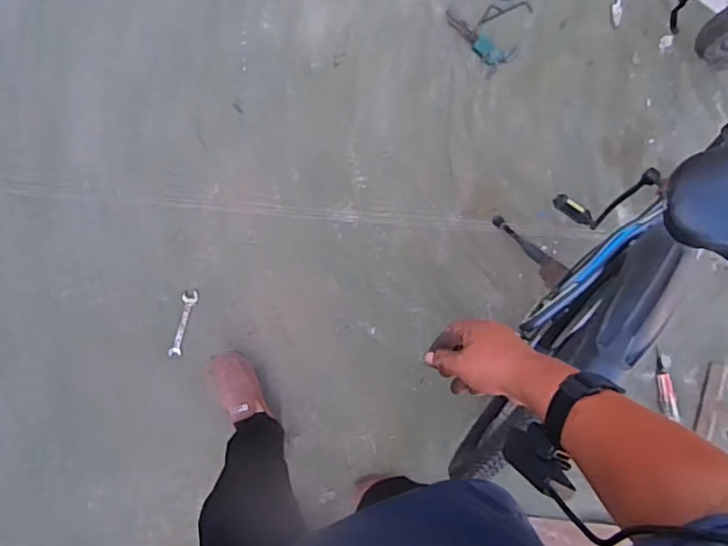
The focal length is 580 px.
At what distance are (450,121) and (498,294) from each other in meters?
0.399

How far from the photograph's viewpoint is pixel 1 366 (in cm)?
121.5

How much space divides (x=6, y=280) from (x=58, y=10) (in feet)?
1.919

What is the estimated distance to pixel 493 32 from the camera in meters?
1.319

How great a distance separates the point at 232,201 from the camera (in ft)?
4.151

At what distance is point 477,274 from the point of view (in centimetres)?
129.4

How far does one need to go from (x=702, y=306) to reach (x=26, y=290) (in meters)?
1.485

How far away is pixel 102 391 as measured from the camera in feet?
4.100

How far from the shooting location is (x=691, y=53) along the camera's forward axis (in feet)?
4.529

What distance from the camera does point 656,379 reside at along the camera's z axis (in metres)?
1.332

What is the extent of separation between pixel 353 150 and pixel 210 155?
0.315m

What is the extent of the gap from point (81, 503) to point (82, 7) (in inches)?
42.01

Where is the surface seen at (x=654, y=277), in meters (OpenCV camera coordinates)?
(0.334, 0.005, 0.687)

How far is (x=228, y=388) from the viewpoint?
118.9cm

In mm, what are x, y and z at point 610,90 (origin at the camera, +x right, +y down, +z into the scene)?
(571, -423, 1380)

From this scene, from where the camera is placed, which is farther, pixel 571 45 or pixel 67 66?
pixel 571 45

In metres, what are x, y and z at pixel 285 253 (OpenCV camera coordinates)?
(-0.174, -0.043, 1.284)

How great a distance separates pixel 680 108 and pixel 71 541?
168.1cm

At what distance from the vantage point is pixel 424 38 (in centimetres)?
130.0

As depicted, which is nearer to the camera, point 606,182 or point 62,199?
point 62,199
